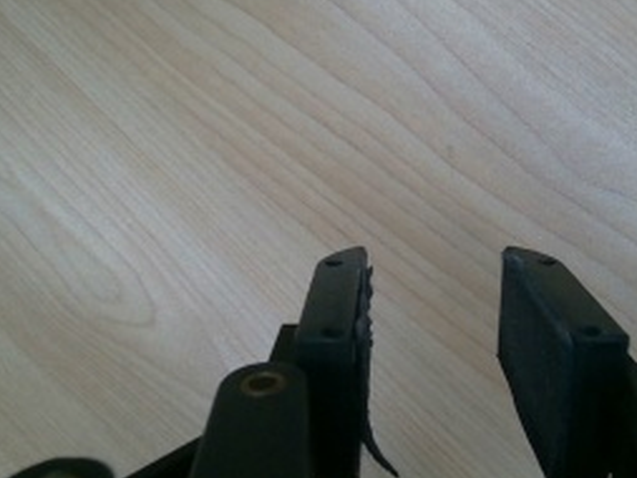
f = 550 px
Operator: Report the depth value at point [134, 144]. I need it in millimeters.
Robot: about 189 millimeters
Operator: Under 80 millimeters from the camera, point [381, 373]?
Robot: no
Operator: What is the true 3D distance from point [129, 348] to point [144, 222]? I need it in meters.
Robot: about 0.041 meters
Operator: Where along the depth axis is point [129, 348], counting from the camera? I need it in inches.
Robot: about 7.2 inches
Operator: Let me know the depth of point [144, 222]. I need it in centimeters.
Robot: about 18.6 centimeters
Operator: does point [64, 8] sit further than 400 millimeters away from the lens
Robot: no
